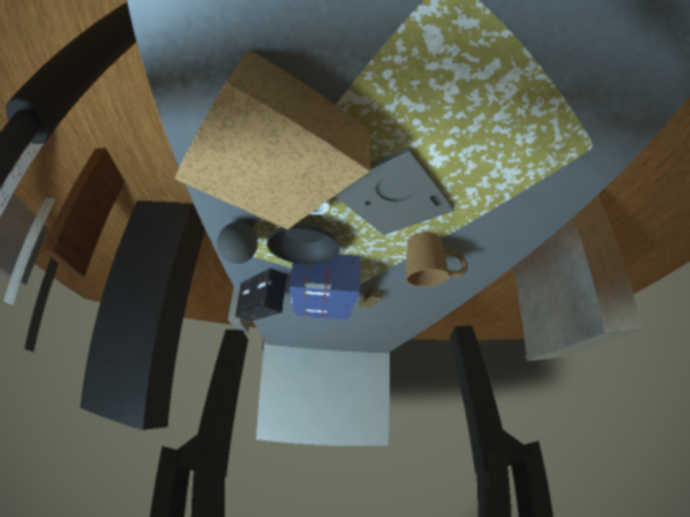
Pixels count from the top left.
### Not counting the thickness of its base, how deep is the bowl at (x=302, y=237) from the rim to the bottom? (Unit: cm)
2.9

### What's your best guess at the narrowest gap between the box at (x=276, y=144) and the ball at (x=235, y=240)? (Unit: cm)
10.0

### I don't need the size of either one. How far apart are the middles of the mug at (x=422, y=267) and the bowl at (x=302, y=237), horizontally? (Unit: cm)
19.9

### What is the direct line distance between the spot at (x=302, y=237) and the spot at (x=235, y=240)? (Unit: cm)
11.7

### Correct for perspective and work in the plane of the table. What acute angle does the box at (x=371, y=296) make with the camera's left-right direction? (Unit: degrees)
75

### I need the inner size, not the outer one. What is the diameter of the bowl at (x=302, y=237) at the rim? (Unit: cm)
11.4

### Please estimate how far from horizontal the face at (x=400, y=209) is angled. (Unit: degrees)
0

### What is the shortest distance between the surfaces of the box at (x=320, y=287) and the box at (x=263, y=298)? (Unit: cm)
2.0

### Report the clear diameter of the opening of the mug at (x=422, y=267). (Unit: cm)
6.6

